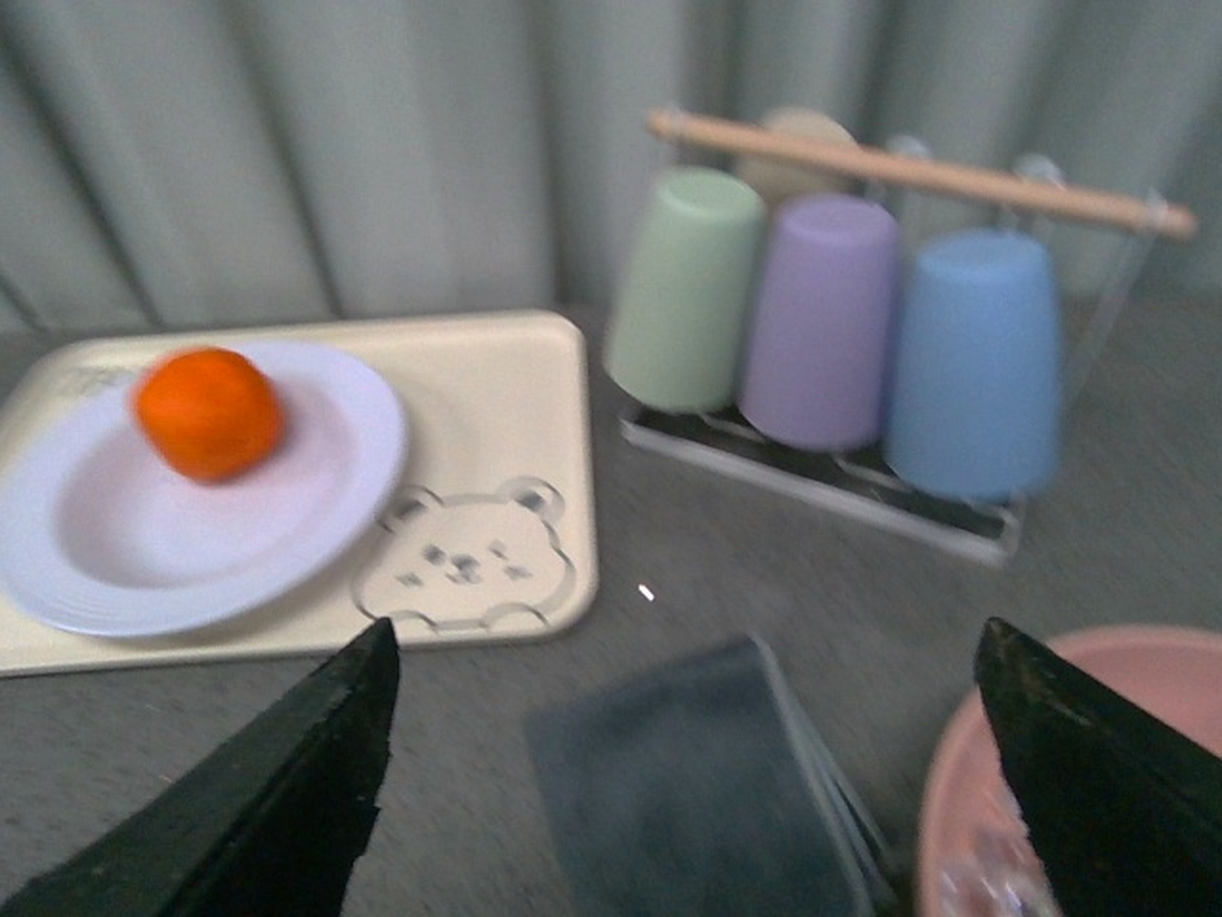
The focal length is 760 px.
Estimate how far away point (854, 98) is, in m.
0.509
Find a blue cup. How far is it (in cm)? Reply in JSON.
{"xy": [972, 365], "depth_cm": 32.8}
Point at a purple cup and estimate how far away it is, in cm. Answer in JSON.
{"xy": [820, 321], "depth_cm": 35.2}
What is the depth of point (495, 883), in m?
0.304
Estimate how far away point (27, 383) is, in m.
0.553
